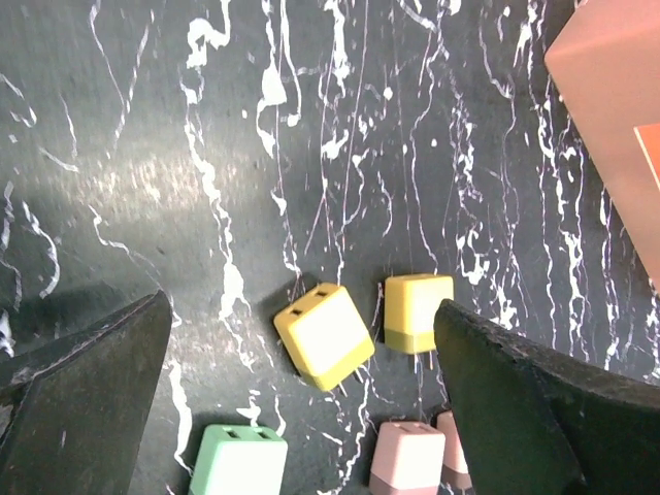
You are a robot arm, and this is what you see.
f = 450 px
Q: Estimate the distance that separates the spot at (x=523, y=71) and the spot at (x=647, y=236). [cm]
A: Straight line: 22.4 centimeters.
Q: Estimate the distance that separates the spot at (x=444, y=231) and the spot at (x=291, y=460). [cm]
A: Straight line: 18.0 centimeters.
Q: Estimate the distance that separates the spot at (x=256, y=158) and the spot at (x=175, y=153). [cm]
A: Straight line: 4.2 centimeters.
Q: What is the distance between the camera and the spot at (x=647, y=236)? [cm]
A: 44.9 centimeters from the camera.
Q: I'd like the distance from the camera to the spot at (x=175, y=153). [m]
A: It's about 0.213 meters away.
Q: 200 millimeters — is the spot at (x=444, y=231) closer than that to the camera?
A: no
